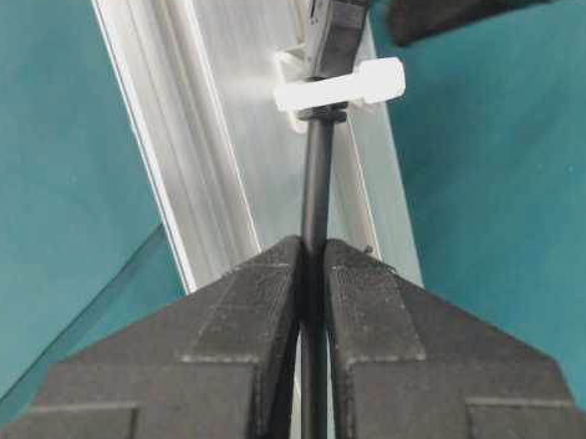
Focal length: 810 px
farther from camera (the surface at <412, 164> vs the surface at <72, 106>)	surface at <412, 164>
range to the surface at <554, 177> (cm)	25.3
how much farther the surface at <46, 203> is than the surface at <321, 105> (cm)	5.7
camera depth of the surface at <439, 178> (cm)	24.2
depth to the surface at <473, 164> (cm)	24.4
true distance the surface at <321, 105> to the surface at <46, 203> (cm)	9.1
